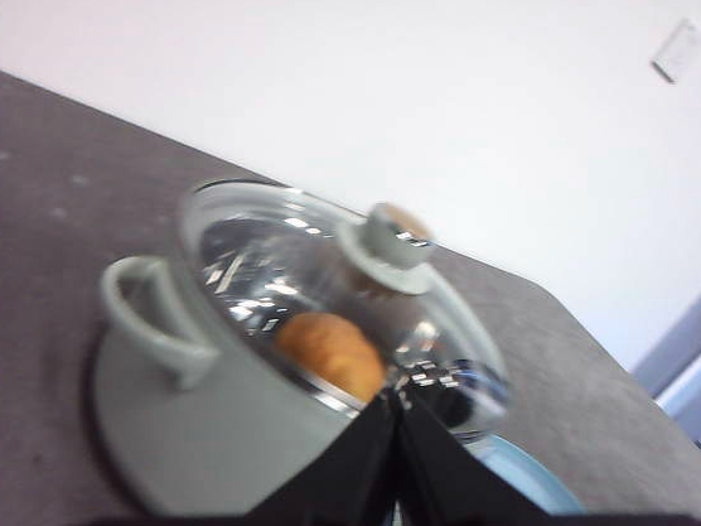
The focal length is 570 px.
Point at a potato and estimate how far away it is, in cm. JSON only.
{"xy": [332, 347], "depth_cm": 36.8}
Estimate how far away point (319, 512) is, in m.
0.079
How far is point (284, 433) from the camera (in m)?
0.267
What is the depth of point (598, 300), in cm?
133.7
